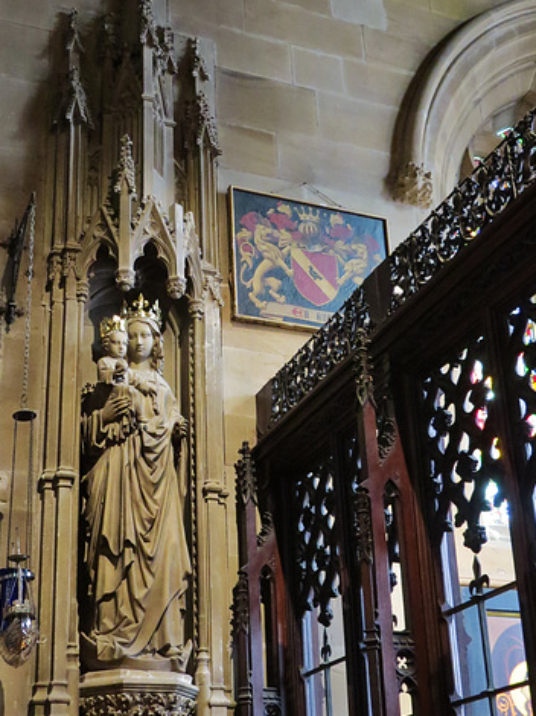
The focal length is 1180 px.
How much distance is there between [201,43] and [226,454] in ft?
13.3

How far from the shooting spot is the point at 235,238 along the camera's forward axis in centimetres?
1045

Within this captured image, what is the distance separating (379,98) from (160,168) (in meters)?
2.88

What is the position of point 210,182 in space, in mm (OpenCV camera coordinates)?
(-503, -1548, 10430)

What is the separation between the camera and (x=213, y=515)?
9.14 metres

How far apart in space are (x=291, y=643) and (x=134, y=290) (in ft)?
10.4

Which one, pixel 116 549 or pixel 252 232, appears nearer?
pixel 116 549

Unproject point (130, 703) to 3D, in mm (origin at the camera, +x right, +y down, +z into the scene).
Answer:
(-932, 2333, 7926)

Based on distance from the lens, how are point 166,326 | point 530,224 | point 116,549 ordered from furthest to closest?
point 166,326
point 116,549
point 530,224

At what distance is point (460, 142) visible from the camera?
12.8 meters

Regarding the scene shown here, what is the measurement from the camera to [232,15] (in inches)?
455

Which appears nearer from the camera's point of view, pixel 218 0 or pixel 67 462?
pixel 67 462

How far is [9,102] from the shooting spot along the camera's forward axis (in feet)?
33.5

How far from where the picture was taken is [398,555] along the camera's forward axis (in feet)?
24.0

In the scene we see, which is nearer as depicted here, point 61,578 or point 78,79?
point 61,578

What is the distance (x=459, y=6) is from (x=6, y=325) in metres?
6.44

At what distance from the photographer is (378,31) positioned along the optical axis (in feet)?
40.1

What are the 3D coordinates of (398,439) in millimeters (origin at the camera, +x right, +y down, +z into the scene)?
(809, 507, 7369)

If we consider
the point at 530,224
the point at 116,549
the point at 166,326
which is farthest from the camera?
the point at 166,326

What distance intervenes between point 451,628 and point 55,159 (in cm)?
535

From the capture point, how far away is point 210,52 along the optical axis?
11090 mm

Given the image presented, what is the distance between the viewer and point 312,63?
1174 centimetres

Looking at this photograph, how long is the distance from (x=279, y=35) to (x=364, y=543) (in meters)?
6.27
